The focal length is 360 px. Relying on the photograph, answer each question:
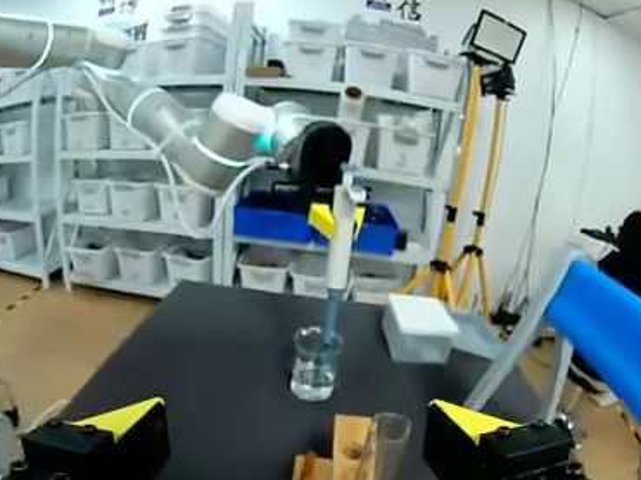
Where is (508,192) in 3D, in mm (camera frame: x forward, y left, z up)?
(2300, -1314, 356)

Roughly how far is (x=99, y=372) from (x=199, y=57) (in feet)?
5.892

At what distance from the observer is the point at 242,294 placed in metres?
0.741

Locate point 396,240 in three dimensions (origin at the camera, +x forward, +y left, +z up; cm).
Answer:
(198.5, -41.8, 0.0)

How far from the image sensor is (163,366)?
1.547ft

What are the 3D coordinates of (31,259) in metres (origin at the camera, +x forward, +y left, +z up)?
(2.190, 2.237, -0.093)

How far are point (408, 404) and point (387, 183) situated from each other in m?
1.992

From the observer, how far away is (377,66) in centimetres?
169.7

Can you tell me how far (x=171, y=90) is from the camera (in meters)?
2.135

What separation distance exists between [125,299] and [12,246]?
1.187 m

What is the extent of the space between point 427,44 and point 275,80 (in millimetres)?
1109

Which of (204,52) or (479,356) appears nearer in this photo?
(479,356)

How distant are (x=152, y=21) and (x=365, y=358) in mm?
2648

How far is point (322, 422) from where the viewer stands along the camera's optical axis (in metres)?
0.416

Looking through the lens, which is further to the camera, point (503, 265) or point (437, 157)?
point (503, 265)

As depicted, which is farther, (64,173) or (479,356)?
(64,173)

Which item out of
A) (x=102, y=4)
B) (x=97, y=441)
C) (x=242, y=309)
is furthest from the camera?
(x=102, y=4)

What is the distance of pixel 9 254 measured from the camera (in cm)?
211.8

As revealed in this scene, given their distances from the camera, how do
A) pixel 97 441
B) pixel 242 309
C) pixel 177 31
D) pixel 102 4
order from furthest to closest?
pixel 102 4
pixel 177 31
pixel 242 309
pixel 97 441

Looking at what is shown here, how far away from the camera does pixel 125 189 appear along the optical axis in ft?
6.152

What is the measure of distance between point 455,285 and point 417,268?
0.291 m

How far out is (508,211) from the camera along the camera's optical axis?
2.337 meters

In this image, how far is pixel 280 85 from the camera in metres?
1.713
